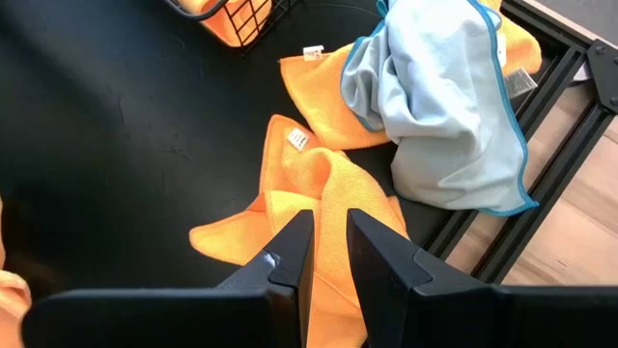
Query: What's the distance from my viewpoint to pixel (482, 206) (centimeters)?
Result: 31.0 centimeters
Query: What's the distance from my viewpoint to pixel (282, 95) (centimeters)?
Result: 36.9 centimeters
Query: What's the distance from my viewpoint to pixel (547, 30) (centimeters)?
Result: 33.8 centimeters
Query: What's the distance from my viewpoint to pixel (455, 60) (centimeters)?
Result: 29.8 centimeters
Query: What's the distance from my viewpoint to pixel (189, 186) (centimeters)?
Result: 36.3 centimeters
Query: What's the distance from my viewpoint to pixel (314, 303) (centimeters)?
Result: 30.0 centimeters
Query: In this picture, how far from the camera is pixel (324, 51) (centimeters)?
Result: 37.3 centimeters
